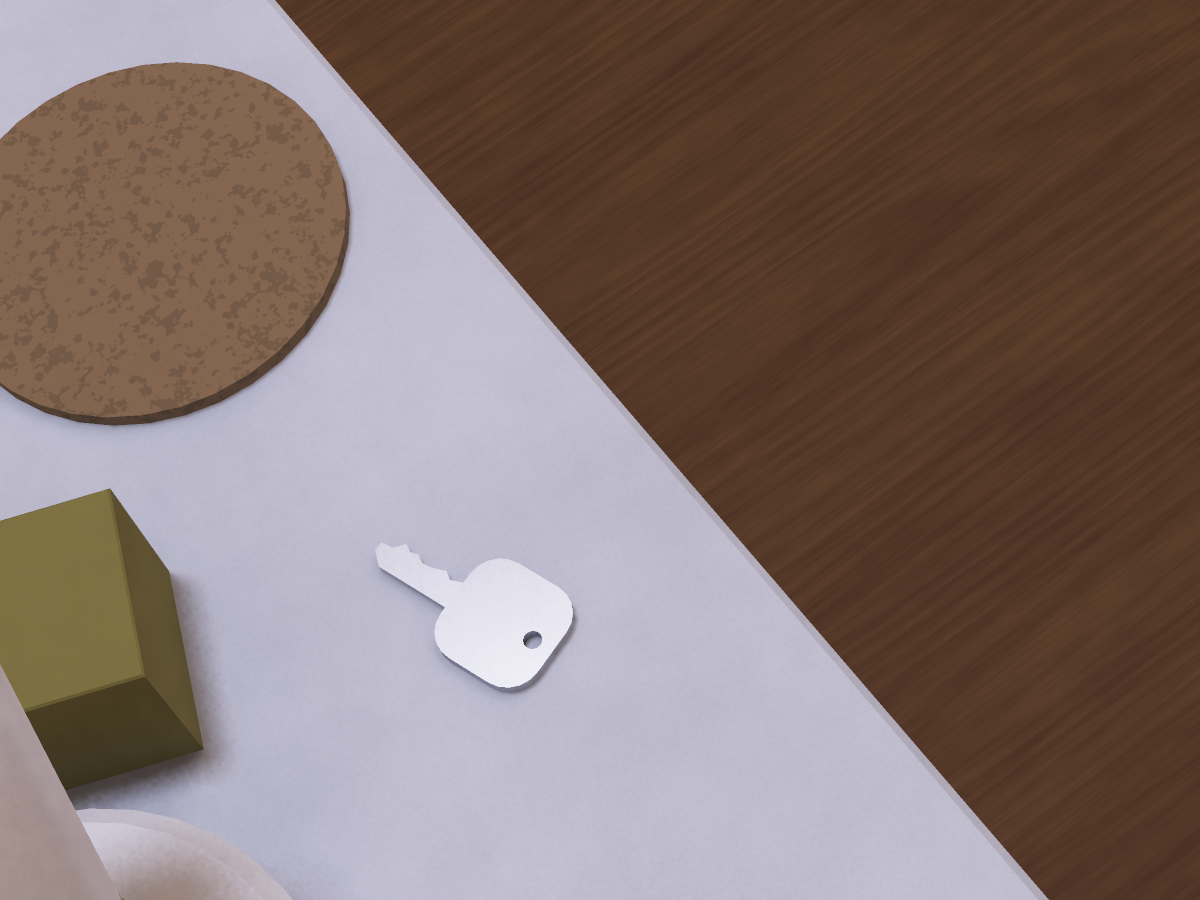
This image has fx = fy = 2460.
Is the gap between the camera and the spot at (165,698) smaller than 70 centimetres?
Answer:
yes
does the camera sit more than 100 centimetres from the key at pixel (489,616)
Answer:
no
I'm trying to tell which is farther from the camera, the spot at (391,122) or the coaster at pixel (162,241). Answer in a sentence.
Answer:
Measured from the camera, the farther of the spot at (391,122) and the coaster at pixel (162,241) is the spot at (391,122).
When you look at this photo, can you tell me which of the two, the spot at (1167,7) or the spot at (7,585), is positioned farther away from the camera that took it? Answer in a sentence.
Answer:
When the spot at (1167,7) and the spot at (7,585) are compared by camera distance, the farther is the spot at (1167,7).
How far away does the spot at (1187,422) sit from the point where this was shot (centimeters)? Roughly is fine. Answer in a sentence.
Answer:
The camera sees the spot at (1187,422) at a depth of 148 centimetres.
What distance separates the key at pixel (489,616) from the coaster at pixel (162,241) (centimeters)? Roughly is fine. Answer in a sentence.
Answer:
Measured point to point, the key at pixel (489,616) and the coaster at pixel (162,241) are 12 centimetres apart.
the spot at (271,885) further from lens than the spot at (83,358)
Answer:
no
